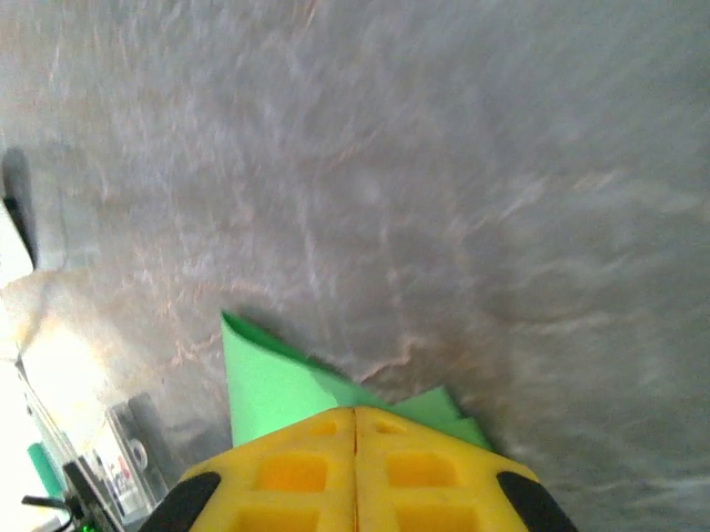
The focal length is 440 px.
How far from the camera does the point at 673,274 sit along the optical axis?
0.05 m

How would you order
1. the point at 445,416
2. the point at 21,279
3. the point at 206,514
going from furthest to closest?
the point at 21,279 > the point at 445,416 > the point at 206,514

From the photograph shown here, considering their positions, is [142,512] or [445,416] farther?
[142,512]

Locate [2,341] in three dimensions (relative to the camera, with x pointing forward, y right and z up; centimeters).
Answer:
(55.3, -45.9, -10.2)

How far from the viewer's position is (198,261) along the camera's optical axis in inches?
4.94

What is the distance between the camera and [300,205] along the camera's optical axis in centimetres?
8.8

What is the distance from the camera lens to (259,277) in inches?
4.17

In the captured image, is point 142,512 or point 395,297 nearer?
point 395,297

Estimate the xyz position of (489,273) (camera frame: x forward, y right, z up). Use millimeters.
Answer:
(63, 19, -2)

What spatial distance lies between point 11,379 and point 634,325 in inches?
28.88

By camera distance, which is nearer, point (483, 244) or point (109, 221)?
point (483, 244)

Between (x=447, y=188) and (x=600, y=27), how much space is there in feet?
0.09

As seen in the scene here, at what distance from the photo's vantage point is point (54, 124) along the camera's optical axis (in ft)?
0.60

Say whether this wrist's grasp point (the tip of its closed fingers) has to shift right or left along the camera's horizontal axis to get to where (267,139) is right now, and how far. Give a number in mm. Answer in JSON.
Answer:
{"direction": "left", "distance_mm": 19}

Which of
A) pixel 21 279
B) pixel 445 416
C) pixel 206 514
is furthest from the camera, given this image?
pixel 21 279

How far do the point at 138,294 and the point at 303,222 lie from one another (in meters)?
0.11

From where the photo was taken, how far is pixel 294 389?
0.333 feet

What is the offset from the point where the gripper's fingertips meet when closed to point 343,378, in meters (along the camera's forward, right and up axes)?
(0.001, -0.004, 0.010)

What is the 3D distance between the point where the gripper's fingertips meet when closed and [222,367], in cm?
5.9

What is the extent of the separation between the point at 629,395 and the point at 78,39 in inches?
7.07

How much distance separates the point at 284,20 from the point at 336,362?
68 millimetres

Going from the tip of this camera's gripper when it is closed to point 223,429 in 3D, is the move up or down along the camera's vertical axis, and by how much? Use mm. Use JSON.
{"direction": "down", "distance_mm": 22}

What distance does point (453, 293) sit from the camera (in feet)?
0.23

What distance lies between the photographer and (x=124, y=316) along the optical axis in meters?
0.19

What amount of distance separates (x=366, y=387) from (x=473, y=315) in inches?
1.28

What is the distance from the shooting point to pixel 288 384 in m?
0.10

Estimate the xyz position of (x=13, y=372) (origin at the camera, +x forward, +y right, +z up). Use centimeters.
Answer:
(57.1, -46.0, -14.7)
